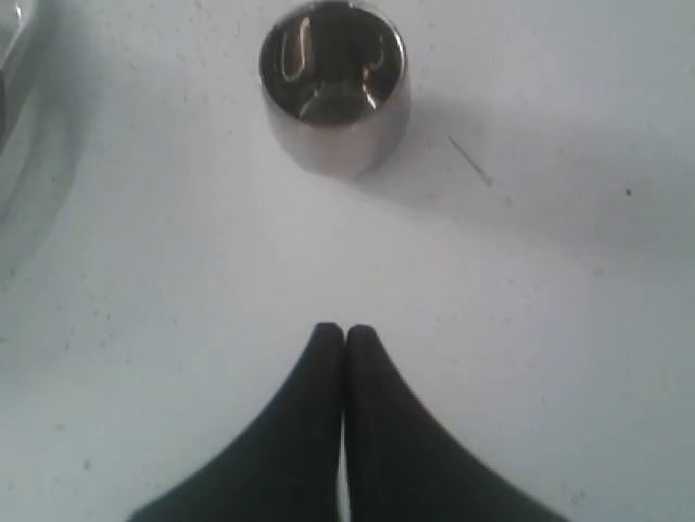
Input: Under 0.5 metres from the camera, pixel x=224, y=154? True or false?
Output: True
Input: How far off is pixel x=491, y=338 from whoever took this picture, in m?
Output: I'd say 0.251 metres.
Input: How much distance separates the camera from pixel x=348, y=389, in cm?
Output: 9.6 centimetres, roughly.
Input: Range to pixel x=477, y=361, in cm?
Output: The camera is 24.9 centimetres from pixel x=477, y=361.
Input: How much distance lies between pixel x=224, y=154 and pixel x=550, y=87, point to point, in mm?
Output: Somewhere around 179 millimetres.
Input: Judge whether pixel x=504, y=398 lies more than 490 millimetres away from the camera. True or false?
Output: False
